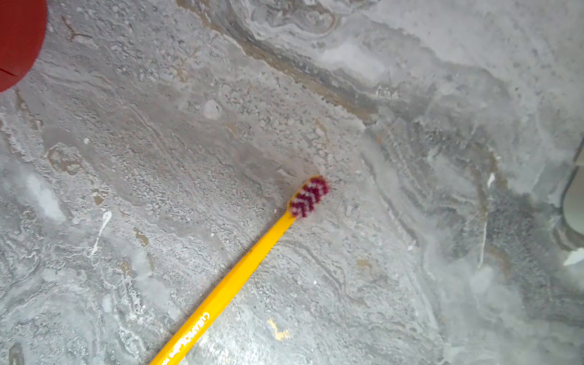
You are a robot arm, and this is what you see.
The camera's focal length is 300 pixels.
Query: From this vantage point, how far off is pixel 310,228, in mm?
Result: 177 millimeters
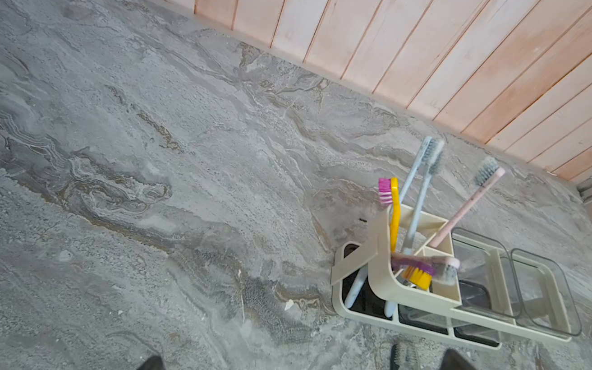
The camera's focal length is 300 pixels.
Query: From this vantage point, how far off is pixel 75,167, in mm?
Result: 319 millimeters
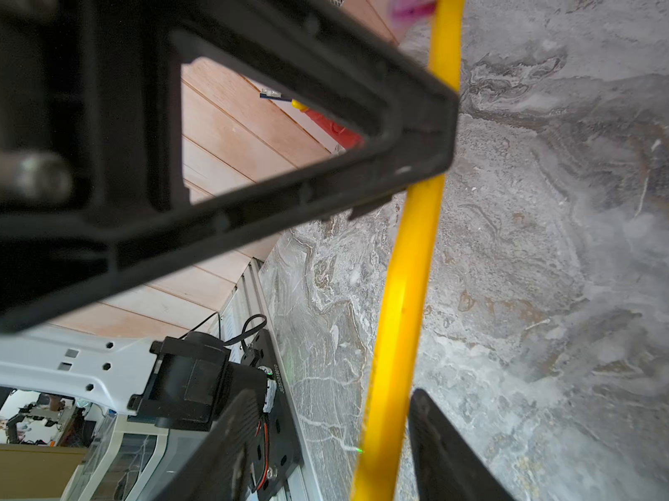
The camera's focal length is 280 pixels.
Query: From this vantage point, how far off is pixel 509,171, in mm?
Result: 240 millimeters
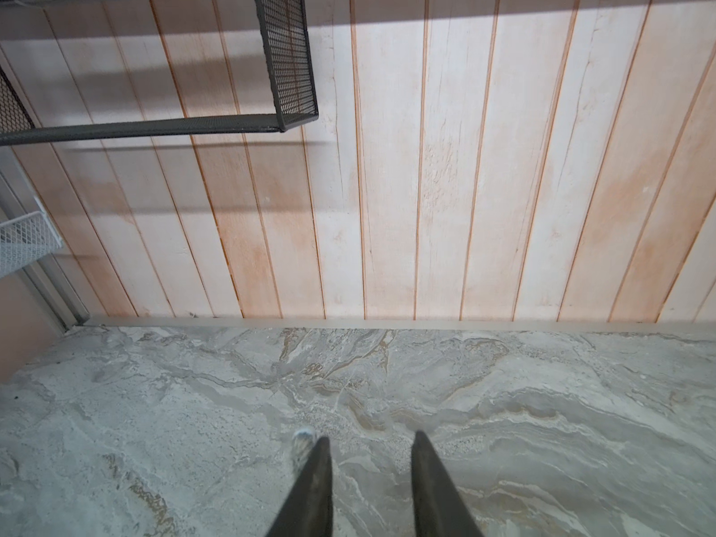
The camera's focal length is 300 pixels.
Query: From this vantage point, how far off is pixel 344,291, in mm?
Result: 445 millimeters
